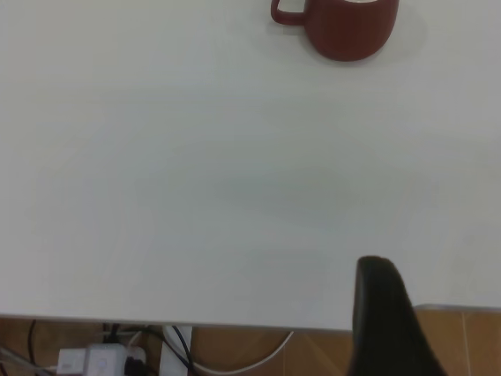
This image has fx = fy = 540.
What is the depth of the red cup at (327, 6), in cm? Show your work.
Actual span ≈ 12.5 cm
Opposite edges: (271, 6), (397, 6)
Apparent span = 397 − 271 = 126 px
Distance = focal length × actual span / apparent span = 540 × 12.5 / 126 = 53.6 cm
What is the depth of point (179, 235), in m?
0.490
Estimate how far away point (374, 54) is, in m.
0.574
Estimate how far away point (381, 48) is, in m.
0.577
